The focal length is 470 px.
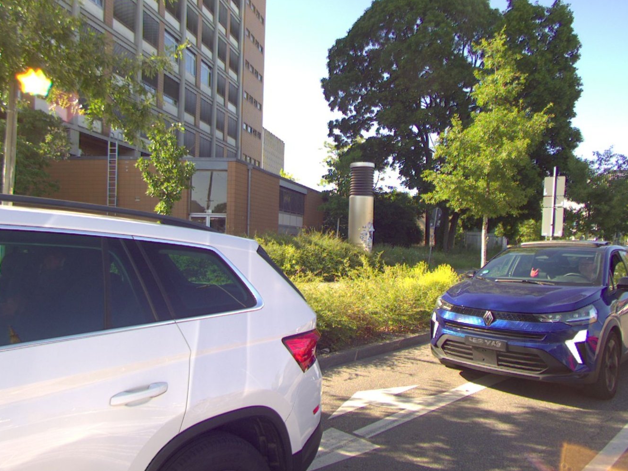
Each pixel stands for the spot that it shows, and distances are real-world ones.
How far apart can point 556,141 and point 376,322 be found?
28.3 m

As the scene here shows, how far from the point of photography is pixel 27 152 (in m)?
19.3

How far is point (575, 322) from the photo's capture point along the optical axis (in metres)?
4.84

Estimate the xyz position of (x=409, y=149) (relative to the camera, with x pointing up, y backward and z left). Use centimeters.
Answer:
(572, -3404, -652)

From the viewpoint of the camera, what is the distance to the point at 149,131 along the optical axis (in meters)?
4.79

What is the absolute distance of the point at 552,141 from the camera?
31246 millimetres

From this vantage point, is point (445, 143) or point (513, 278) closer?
point (513, 278)

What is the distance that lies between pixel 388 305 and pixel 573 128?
2813cm

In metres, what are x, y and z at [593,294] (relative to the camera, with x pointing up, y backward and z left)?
(-0.58, -5.14, -2.80)

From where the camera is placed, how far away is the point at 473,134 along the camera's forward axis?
11.8 meters

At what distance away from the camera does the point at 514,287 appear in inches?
216

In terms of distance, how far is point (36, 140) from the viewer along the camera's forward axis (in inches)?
814

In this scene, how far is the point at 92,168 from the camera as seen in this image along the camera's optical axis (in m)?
23.7

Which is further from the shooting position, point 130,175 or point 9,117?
point 130,175

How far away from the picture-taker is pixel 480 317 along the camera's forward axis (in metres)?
5.24

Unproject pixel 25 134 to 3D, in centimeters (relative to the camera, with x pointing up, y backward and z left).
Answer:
(447, -2038, 1319)

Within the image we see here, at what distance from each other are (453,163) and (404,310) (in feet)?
18.6

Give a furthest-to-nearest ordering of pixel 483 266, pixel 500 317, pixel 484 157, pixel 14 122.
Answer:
pixel 484 157, pixel 483 266, pixel 500 317, pixel 14 122

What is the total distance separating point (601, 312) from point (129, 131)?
4967mm

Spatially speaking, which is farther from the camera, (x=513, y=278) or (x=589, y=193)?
(x=589, y=193)

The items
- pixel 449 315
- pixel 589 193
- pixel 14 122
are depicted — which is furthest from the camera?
pixel 589 193

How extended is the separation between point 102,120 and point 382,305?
5.23 m

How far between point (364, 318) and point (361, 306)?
0.70m
